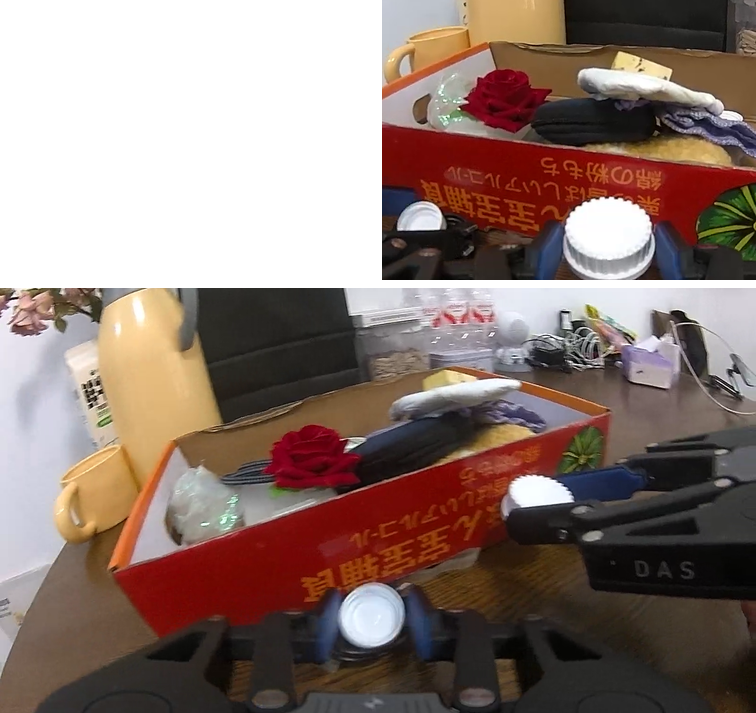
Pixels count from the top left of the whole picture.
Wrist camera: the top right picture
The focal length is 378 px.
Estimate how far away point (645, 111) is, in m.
0.204
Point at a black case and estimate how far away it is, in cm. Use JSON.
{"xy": [593, 122], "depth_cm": 20.6}
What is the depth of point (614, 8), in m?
0.554
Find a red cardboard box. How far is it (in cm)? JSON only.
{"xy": [517, 175], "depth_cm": 19.2}
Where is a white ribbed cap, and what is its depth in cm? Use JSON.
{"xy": [609, 246], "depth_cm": 13.6}
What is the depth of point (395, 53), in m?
0.444
